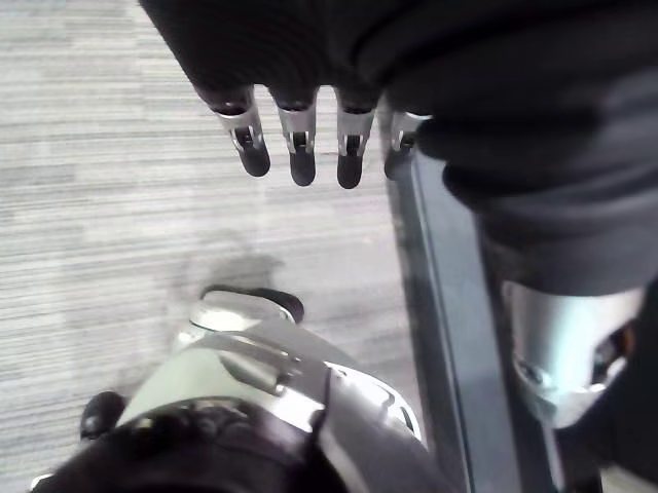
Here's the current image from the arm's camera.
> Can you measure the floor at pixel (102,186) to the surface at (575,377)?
roughly 65.4 centimeters
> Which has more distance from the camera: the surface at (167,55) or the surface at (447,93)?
the surface at (167,55)
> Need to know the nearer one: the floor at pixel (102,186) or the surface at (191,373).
the surface at (191,373)
